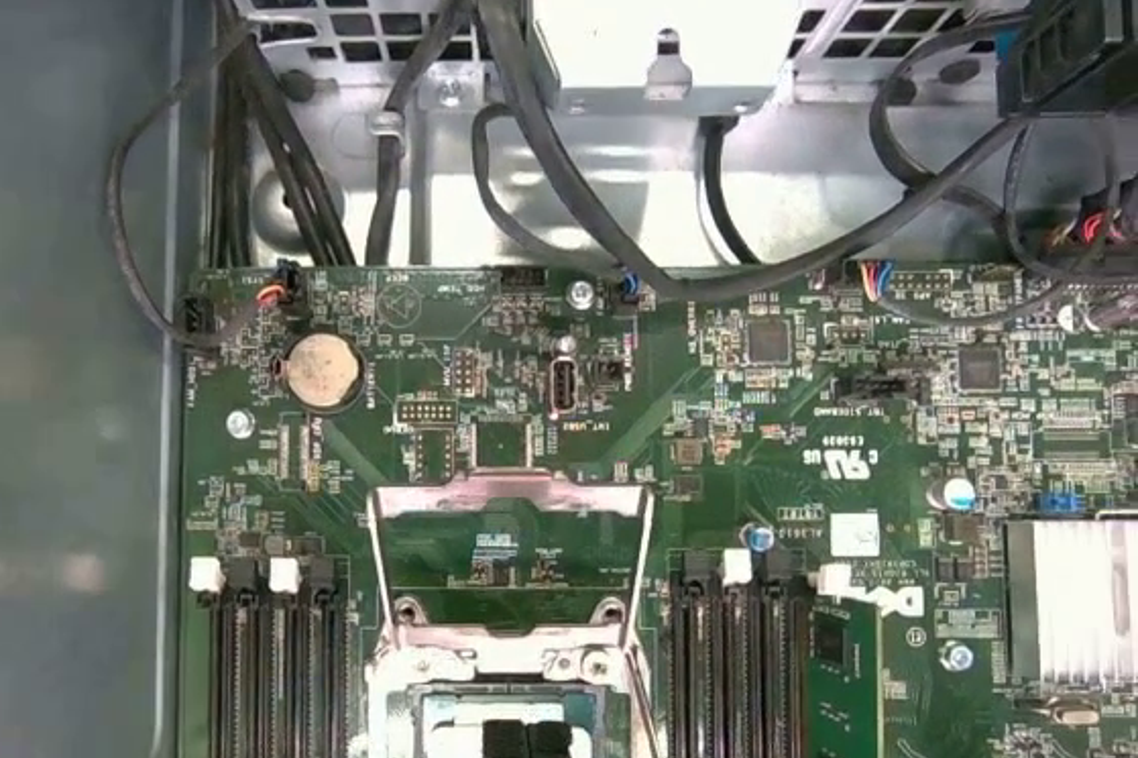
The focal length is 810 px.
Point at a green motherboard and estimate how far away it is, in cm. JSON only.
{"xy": [768, 492], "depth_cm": 22.0}
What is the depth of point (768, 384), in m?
0.222
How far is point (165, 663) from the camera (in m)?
0.216
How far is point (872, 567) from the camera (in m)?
0.218
